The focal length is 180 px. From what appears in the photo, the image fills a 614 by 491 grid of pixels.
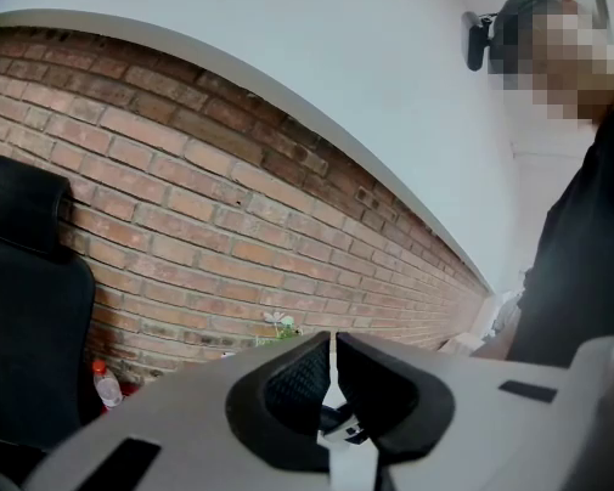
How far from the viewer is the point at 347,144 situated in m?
0.418

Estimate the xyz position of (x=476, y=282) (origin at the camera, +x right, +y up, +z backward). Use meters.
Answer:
(1.852, -0.418, -1.529)

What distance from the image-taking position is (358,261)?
0.664 meters

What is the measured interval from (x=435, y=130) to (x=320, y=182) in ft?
1.501

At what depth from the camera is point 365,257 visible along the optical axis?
26.46 inches

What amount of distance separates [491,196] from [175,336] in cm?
182.1

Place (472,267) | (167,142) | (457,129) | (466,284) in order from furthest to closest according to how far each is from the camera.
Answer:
1. (466,284)
2. (472,267)
3. (457,129)
4. (167,142)

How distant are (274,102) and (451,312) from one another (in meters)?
1.983

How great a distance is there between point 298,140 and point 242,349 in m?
0.658

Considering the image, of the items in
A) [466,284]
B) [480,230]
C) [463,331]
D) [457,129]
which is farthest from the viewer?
[463,331]

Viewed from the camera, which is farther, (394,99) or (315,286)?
(315,286)

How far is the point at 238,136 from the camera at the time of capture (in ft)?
1.323

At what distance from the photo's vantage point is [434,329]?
1244mm

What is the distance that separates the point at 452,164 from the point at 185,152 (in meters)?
0.899

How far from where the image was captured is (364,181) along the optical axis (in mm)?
586

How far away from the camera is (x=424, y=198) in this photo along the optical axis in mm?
532

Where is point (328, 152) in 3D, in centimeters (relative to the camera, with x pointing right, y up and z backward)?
(6.2, 27.8, -50.8)

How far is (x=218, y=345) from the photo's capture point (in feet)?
1.659

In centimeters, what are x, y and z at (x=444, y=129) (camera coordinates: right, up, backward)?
(50.0, 43.7, -50.4)

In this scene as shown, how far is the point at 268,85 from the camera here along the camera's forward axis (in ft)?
0.986

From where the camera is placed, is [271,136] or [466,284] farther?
[466,284]

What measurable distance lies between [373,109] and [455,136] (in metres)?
0.483

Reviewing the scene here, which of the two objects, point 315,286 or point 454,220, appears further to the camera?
point 454,220
